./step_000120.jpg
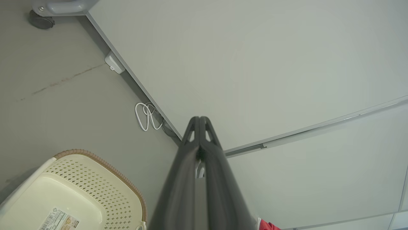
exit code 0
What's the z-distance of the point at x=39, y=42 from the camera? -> 0.472 meters
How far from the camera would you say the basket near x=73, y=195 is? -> 0.406 meters
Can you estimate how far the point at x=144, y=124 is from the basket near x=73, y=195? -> 0.417 meters
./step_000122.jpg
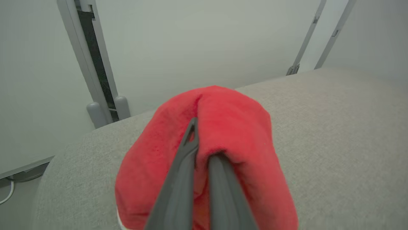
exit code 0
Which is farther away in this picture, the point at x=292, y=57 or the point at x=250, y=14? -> the point at x=292, y=57
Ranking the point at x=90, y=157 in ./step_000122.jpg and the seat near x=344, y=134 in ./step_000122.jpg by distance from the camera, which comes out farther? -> the seat near x=344, y=134 in ./step_000122.jpg
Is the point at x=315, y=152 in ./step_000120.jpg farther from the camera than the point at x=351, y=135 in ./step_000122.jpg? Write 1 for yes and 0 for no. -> 1
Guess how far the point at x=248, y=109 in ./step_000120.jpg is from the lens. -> 0.782 meters
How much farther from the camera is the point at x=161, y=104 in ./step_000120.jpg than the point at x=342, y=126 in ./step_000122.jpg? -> 0.514 meters
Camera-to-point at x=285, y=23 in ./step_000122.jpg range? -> 0.681 meters
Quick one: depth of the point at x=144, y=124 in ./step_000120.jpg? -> 0.788 meters
